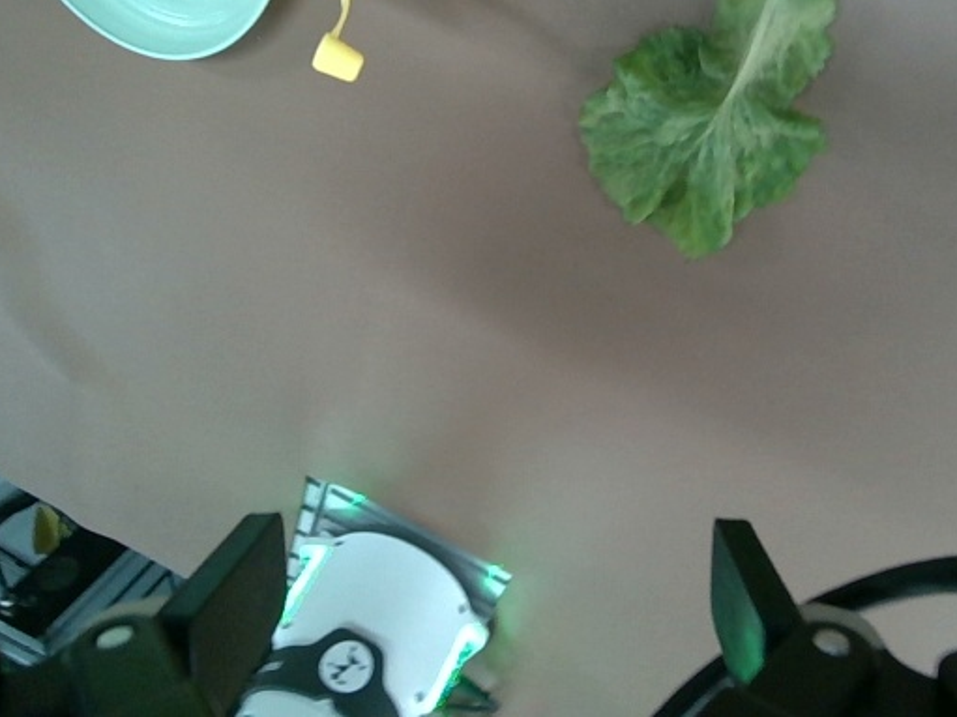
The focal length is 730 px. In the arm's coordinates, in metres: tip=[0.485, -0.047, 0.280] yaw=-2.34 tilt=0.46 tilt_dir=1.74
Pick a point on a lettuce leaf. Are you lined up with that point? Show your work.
Lettuce leaf: at (695, 141)
Spot straight below the gripper: (668, 157)
Offset right in the image ~ 0.014 m
Offset up in the image ~ 0.011 m
Image right, in the arm's axes = (cos(yaw), sin(yaw)) = (cos(-2.34), sin(-2.34)) = (-0.696, -0.718)
Image up, in the arm's axes = (-sin(yaw), cos(yaw)) = (0.718, -0.696)
Move = offset right * image right + offset up * image up = 0.014 * (-0.696, -0.718) + 0.011 * (0.718, -0.696) = (-0.002, -0.018) m
New position = tip + move = (0.485, -0.047) + (-0.002, -0.018) = (0.483, -0.065) m
Length of the move = sqrt((-0.002)**2 + (-0.018)**2) = 0.018 m
Lined up (within 0.02 m)? 0.018 < 0.02, so yes
